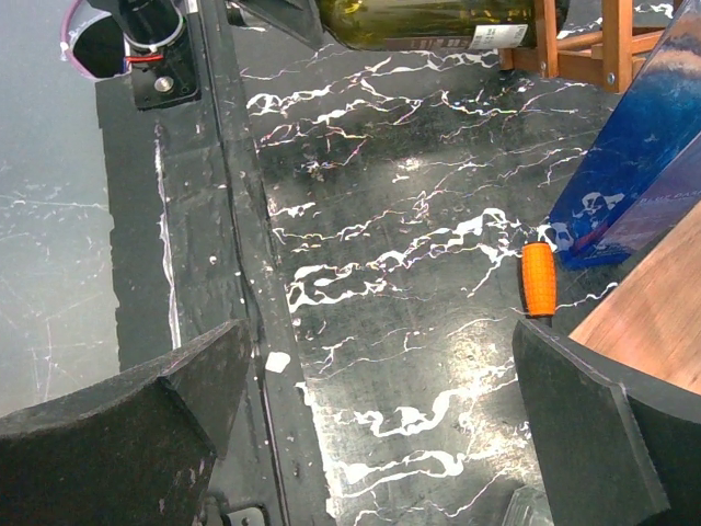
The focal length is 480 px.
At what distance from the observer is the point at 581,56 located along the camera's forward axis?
1.129ft

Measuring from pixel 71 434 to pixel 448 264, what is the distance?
384 millimetres

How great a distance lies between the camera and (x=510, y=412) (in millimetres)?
380

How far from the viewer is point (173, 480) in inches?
3.90

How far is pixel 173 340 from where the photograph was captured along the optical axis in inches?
17.16

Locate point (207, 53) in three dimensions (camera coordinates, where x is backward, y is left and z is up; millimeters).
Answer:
(-553, 161, 238)

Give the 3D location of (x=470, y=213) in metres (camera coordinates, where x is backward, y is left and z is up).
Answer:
(-0.444, -0.114, 0.047)

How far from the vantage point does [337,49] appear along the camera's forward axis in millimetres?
529

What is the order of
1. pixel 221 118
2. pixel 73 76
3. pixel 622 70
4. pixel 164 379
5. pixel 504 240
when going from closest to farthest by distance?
pixel 164 379 < pixel 622 70 < pixel 504 240 < pixel 221 118 < pixel 73 76

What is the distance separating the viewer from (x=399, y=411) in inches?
15.44

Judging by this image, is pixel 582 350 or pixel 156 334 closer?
pixel 582 350

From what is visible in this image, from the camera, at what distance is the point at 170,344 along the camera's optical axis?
0.435 metres

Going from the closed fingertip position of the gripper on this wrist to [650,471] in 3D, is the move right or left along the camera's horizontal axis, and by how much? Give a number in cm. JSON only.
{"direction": "right", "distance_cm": 3.6}

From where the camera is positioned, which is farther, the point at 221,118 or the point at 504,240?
the point at 221,118

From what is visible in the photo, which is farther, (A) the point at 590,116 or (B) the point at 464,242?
(A) the point at 590,116

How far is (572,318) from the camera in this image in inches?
15.72

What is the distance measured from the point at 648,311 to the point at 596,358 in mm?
342

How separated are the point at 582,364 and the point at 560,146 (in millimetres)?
417

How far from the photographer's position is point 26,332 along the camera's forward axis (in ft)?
1.497

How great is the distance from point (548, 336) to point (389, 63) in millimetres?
463

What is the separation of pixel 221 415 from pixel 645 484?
3.83 inches

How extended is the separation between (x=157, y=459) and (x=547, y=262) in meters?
0.366

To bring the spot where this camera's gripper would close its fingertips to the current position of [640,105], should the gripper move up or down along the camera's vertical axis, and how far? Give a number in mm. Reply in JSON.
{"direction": "up", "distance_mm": 111}

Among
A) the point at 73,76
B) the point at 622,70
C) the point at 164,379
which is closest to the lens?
the point at 164,379

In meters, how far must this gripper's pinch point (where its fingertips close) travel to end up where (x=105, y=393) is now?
0.080

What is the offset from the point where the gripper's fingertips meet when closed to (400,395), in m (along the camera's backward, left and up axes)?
(-0.248, -0.033, -0.090)

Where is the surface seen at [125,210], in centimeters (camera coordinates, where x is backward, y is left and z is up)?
(-48.9, 22.2, 5.2)
